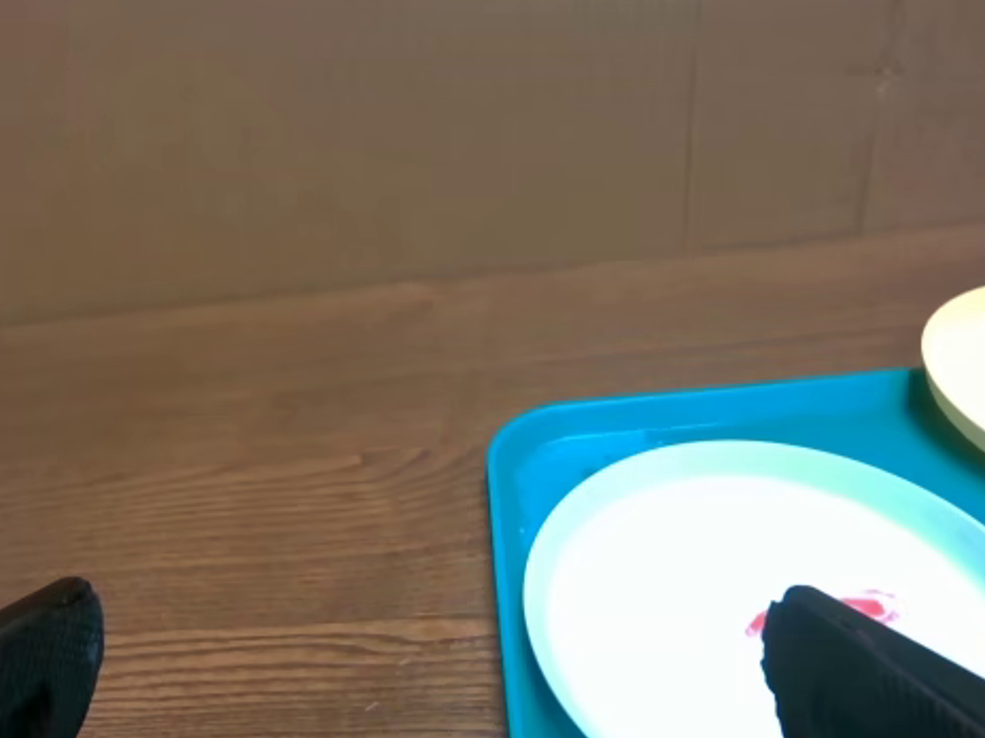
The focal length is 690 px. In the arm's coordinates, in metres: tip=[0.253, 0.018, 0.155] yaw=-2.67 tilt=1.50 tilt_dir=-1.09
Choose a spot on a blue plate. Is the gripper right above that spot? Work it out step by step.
Blue plate: pixel (752, 584)
Going straight down, the gripper lands: below the image
Error right in the image ≈ 0.115 m
Error up in the image ≈ 0.137 m
Image right, in the arm's axes = (cos(yaw), sin(yaw)) = (cos(-2.67), sin(-2.67)) = (-0.891, -0.454)
Image up, in the arm's axes = (-sin(yaw), cos(yaw)) = (0.454, -0.891)
Move = error right × image right + error up × image up = 0.115 × (-0.891, -0.454) + 0.137 × (0.454, -0.891) = (-0.040, -0.174) m
New position = tip + move = (0.253, 0.018) + (-0.040, -0.174) = (0.213, -0.156) m
Distance to move = √((-0.040)² + (-0.174)²) = 0.179 m
Lined up (within 0.02 m)? 0.179 ≥ 0.02, so no
